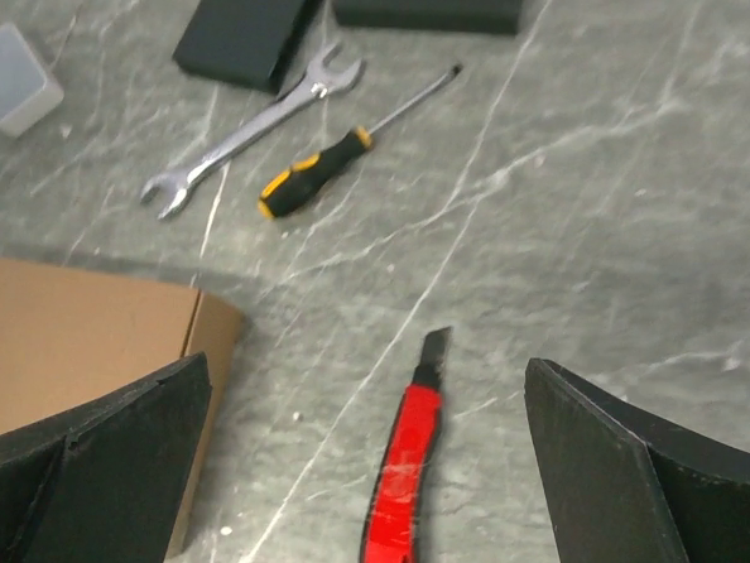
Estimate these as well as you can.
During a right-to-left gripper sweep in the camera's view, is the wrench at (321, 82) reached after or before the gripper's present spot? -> after
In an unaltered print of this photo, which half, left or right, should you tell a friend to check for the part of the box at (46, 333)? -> left
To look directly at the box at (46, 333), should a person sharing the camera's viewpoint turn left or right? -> left
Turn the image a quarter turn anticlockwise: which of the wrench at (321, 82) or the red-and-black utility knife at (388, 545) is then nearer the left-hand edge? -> the wrench
